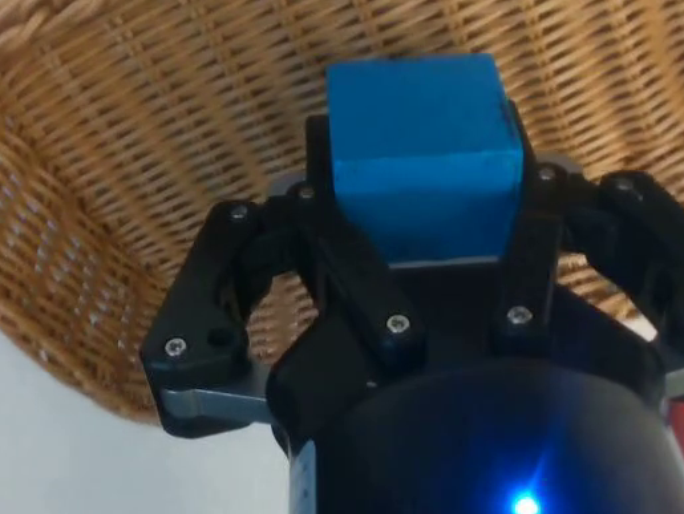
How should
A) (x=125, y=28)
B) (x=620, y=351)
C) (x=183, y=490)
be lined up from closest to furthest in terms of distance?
(x=620, y=351) → (x=125, y=28) → (x=183, y=490)

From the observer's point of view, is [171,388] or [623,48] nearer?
[171,388]

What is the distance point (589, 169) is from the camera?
1.011 feet

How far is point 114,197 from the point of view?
32.1cm

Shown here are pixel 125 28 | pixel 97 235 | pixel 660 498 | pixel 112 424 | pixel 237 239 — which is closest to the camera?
pixel 660 498

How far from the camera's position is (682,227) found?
171 mm

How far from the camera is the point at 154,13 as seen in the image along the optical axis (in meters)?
0.270

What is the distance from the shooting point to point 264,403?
14.8 centimetres

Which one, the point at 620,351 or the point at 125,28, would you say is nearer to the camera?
the point at 620,351

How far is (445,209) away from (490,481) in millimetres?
89

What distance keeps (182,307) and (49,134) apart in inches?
6.71

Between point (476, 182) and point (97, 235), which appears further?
point (97, 235)

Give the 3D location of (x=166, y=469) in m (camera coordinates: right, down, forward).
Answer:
(-0.104, 0.127, 0.480)

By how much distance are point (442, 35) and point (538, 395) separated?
0.183 m

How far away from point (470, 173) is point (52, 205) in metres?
0.195

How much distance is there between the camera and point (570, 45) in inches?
10.83

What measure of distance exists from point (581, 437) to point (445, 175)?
80 mm

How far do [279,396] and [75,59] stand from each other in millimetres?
188

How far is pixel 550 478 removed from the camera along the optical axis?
10.5 cm

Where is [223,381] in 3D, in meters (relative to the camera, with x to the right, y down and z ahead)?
(-0.022, 0.024, 0.152)

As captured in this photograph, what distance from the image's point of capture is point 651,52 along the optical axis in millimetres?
276

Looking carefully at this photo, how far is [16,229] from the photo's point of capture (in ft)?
0.987

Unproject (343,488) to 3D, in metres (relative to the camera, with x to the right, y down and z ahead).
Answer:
(0.000, 0.032, 0.112)
